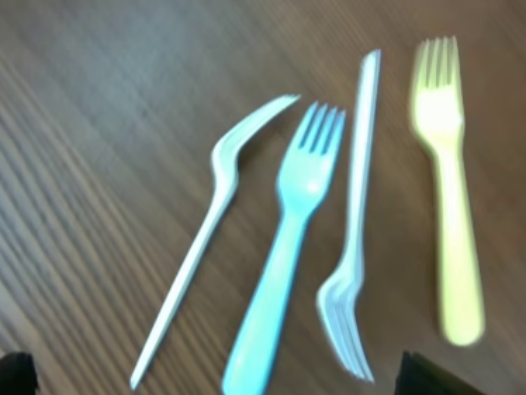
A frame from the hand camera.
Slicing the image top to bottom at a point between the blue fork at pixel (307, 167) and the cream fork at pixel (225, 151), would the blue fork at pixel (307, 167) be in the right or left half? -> Right
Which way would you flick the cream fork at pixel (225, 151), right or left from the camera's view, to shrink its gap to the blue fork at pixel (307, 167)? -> Right
